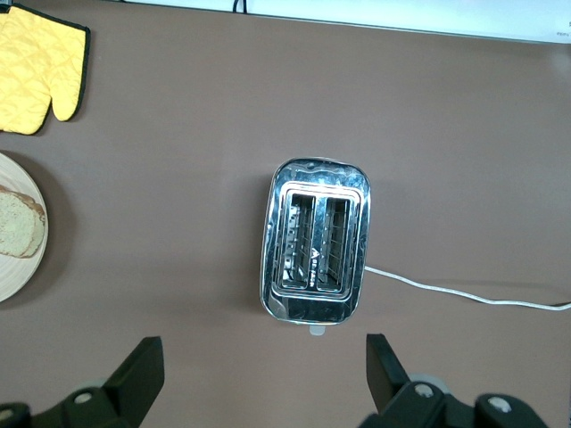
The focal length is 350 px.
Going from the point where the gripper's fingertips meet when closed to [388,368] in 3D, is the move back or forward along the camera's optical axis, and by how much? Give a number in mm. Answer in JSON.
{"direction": "back", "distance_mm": 46}

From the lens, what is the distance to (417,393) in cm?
10.2

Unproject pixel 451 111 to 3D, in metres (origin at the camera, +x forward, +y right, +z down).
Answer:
(0.710, 0.339, -0.215)

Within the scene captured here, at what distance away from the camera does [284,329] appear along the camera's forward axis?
692 millimetres

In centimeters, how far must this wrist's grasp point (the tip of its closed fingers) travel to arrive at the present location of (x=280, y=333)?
55.7

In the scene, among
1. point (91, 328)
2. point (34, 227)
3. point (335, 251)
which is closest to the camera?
point (335, 251)

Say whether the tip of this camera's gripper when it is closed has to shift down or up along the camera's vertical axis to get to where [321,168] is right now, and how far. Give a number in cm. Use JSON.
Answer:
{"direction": "up", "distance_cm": 12.8}

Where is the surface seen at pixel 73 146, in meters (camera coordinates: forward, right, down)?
(0.659, -0.412, -0.133)

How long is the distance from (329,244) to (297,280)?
0.111m

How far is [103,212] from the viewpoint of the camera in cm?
66.5

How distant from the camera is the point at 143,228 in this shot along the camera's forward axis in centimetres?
67.0

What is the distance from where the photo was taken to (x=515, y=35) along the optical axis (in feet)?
2.323

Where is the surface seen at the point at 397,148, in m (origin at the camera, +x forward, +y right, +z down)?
(0.704, 0.224, -0.137)

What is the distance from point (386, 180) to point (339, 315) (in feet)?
1.034

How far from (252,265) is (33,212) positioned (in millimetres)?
410

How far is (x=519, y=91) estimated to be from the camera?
0.720m

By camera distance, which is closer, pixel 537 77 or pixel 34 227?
pixel 34 227

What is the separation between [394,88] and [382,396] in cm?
68.9

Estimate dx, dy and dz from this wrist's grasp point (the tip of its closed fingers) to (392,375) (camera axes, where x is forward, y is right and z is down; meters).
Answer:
(-0.049, 0.046, -0.006)

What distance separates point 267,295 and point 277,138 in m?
0.325

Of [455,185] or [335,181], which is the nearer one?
[335,181]

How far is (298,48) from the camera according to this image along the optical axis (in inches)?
27.09

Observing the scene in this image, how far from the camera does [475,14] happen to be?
2.162ft

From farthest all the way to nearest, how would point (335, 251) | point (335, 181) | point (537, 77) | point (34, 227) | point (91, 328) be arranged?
1. point (537, 77)
2. point (91, 328)
3. point (34, 227)
4. point (335, 251)
5. point (335, 181)

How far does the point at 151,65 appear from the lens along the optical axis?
26.31 inches

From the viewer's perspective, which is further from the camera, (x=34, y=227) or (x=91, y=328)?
(x=91, y=328)

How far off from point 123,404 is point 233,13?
0.732 metres
